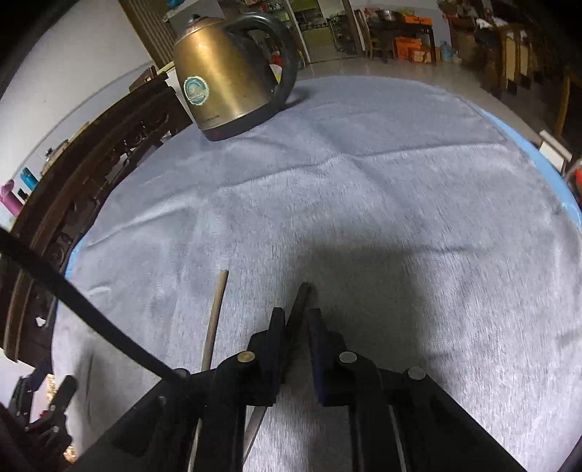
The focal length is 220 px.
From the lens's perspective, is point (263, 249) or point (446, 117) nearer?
point (263, 249)

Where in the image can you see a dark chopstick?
(300, 301)

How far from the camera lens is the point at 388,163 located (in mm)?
175

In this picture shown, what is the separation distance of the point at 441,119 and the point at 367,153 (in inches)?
5.29

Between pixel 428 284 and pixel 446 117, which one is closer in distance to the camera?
pixel 428 284

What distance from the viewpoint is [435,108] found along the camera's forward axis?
0.21 meters

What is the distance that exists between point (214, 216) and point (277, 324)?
0.14 meters

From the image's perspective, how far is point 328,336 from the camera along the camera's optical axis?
9.7 centimetres

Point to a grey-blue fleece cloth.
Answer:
[364,182]

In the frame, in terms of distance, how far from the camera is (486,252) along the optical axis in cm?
11.0

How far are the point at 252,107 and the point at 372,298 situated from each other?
30.7cm

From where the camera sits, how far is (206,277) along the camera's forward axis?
0.17m

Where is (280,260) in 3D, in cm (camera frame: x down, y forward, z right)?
(0.3, 15.6, -1.0)

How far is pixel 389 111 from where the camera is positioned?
0.744ft

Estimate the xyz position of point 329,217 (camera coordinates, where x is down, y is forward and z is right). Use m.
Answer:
(-0.029, 0.163, 0.025)

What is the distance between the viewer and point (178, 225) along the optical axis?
21.9 cm

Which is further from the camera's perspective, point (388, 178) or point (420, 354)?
point (388, 178)

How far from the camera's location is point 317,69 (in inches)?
97.04

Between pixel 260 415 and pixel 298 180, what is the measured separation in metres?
0.19
